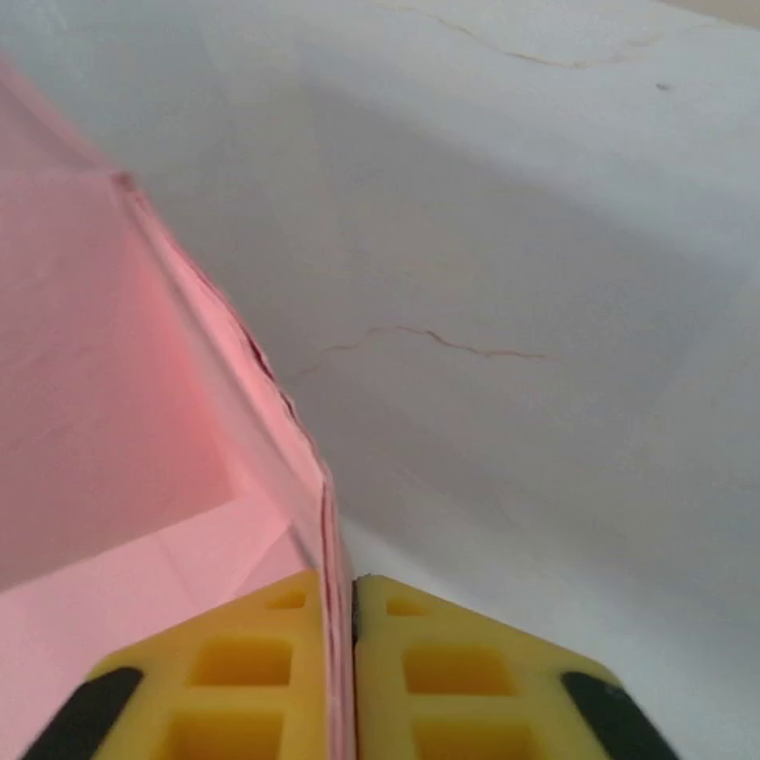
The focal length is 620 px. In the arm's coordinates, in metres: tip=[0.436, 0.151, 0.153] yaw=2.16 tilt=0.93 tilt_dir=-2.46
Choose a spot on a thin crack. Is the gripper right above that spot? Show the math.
Thin crack: at (434, 336)
Going straight down, the gripper lands at: (397, 648)
Gap right in the picture ≈ 0.020 m
Gap up in the picture ≈ 0.121 m
Picture right, in the arm's axes = (cos(yaw), sin(yaw)) = (cos(2.16), sin(2.16)) = (-0.556, 0.831)
Picture up, in the arm's axes = (-sin(yaw), cos(yaw)) = (-0.831, -0.556)
Move = gap right * picture right + gap up * picture up = 0.020 * (-0.556, 0.831) + 0.121 * (-0.831, -0.556) = (-0.112, -0.051) m
Target = tip + move = (0.436, 0.151) + (-0.112, -0.051) = (0.324, 0.100) m
Length of the move = sqrt((-0.112)^2 + (-0.051)^2) = 0.123 m
Lined up (within 0.02 m)? 0.123 >= 0.02, so no
